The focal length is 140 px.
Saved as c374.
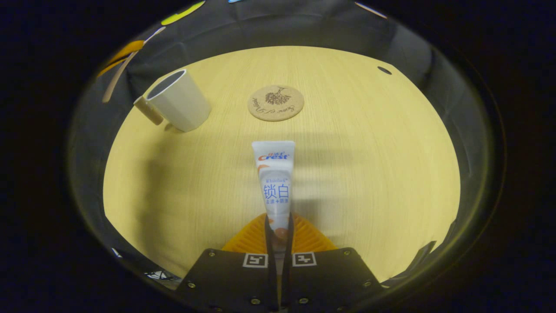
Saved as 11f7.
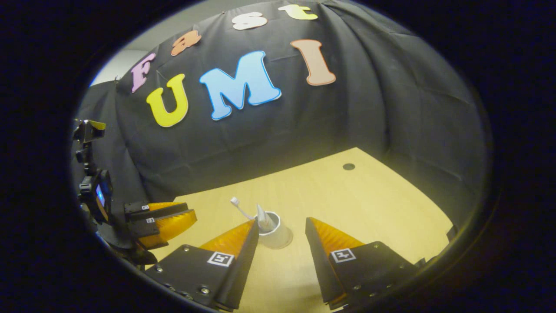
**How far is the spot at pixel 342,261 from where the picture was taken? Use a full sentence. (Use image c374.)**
In camera coordinates, the spot at pixel 342,261 has a depth of 6 centimeters.

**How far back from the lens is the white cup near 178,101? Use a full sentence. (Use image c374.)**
In camera coordinates, the white cup near 178,101 has a depth of 15 centimeters.

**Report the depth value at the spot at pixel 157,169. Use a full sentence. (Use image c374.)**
Along the camera's viewing axis, the spot at pixel 157,169 is 21 centimeters out.

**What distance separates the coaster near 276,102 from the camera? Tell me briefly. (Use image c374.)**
The depth of the coaster near 276,102 is 22 centimeters.

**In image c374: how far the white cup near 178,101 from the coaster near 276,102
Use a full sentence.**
Measured in 3D, the distance from the white cup near 178,101 to the coaster near 276,102 is 16 centimeters.

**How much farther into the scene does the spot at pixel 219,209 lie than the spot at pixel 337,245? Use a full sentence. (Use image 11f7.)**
Along the viewing axis, the spot at pixel 219,209 lies beyond the spot at pixel 337,245 by 47 centimeters.

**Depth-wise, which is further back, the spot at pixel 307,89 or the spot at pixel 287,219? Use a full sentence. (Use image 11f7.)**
Of the spot at pixel 307,89 and the spot at pixel 287,219, the more distant from the viewpoint is the spot at pixel 307,89.

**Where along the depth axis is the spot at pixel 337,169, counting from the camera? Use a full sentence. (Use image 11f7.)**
Along the camera's viewing axis, the spot at pixel 337,169 is 57 centimeters out.

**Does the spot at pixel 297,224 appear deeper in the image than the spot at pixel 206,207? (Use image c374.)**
no

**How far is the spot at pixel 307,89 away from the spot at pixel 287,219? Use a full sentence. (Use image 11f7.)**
The distance separating the spot at pixel 307,89 and the spot at pixel 287,219 is roughly 60 centimeters.

